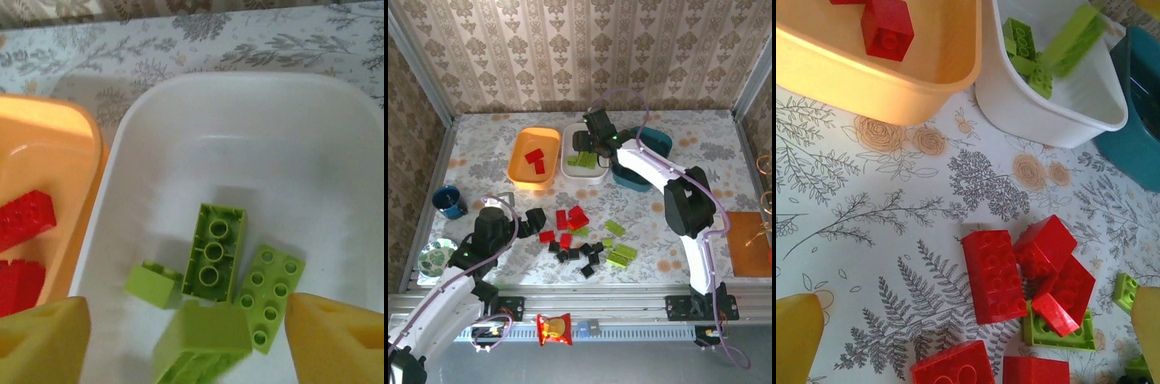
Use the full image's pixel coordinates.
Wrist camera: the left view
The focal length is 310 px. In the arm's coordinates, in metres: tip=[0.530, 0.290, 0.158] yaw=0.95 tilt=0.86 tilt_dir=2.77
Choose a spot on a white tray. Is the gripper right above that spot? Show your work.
White tray: pixel (341, 120)
Going straight down, the gripper lands at: (238, 314)
Error right in the image ≈ 0.077 m
Error up in the image ≈ 0.109 m
Image right, in the arm's axes = (cos(yaw), sin(yaw)) = (cos(0.95), sin(0.95)) = (0.582, 0.813)
Image up, in the arm's axes = (-sin(yaw), cos(yaw)) = (-0.813, 0.582)
Move = error right * image right + error up * image up = 0.077 * (0.582, 0.813) + 0.109 * (-0.813, 0.582) = (-0.044, 0.126) m
Goal = tip + move = (0.530, 0.290) + (-0.044, 0.126) = (0.486, 0.416) m
Length of the move = sqrt((-0.044)^2 + 0.126^2) = 0.133 m
Lined up (within 0.02 m)? 0.133 >= 0.02, so no
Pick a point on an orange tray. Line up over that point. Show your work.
Orange tray: pixel (6, 120)
Going straight down, the gripper lands at: (238, 314)
Error right in the image ≈ -0.187 m
Error up in the image ≈ 0.163 m
Image right, in the arm's axes = (cos(yaw), sin(yaw)) = (cos(0.95), sin(0.95)) = (0.582, 0.813)
Image up, in the arm's axes = (-sin(yaw), cos(yaw)) = (-0.813, 0.582)
Move = error right * image right + error up * image up = -0.187 * (0.582, 0.813) + 0.163 * (-0.813, 0.582) = (-0.241, -0.057) m
Goal = tip + move = (0.530, 0.290) + (-0.241, -0.057) = (0.289, 0.233) m
Length of the move = sqrt((-0.241)^2 + (-0.057)^2) = 0.248 m
Lined up already (within 0.02 m)? 0.248 >= 0.02, so no
